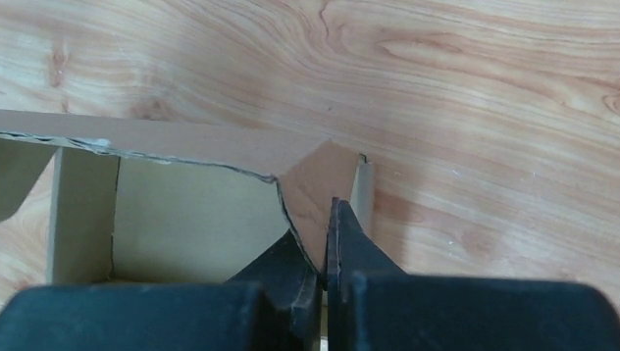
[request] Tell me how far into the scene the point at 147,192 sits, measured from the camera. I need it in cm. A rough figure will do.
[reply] approximately 28 centimetres
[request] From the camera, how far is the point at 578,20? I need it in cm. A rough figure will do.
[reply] approximately 22 centimetres
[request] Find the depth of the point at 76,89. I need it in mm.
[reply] approximately 311 millimetres
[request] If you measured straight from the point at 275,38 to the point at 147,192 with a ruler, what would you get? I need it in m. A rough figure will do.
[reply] approximately 0.13 metres
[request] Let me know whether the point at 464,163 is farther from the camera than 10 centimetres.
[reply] yep
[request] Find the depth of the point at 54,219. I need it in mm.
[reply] approximately 255 millimetres
